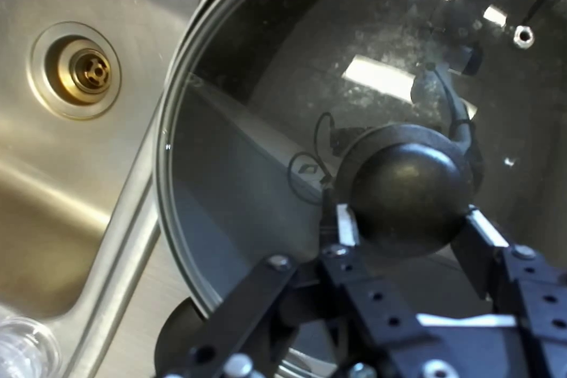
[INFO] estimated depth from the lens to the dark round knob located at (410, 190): 15 centimetres.
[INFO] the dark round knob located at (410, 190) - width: 5 centimetres.
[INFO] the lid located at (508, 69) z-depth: 20 centimetres.
